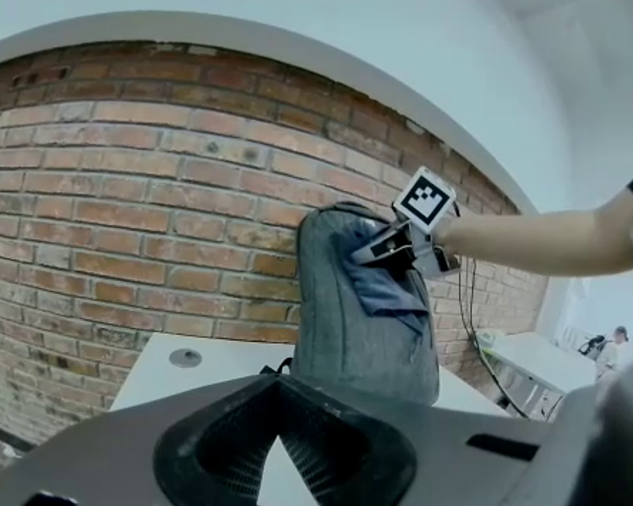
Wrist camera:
Operator: The surface at <257, 138> is less than 1 meter from camera, true? (Y/N)
Robot: Y
Operator: Depth of the surface at <274, 203> from the viewer?
Robot: 0.478 meters
Operator: Estimate the camera's range to the surface at <285, 280>.
Robot: 0.510 meters
